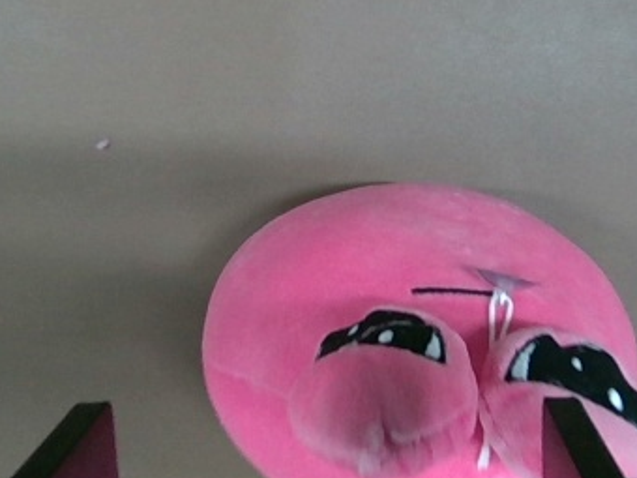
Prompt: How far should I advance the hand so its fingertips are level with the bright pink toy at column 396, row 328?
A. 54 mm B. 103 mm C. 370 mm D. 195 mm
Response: A. 54 mm

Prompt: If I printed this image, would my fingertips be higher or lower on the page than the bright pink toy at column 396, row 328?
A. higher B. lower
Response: B. lower

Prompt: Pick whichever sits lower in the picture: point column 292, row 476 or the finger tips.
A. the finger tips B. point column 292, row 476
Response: B. point column 292, row 476

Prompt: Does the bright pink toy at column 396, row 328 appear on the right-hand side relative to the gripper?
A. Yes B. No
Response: A. Yes

